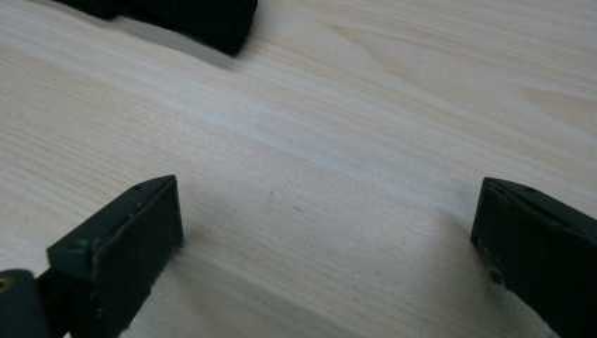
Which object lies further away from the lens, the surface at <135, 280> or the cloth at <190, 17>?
cloth at <190, 17>
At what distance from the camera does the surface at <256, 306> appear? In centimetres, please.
9.1
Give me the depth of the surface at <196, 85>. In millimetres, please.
130
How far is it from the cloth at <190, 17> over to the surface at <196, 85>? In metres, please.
0.036
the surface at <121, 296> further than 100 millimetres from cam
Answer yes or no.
No.
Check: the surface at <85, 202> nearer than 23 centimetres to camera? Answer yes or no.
Yes.
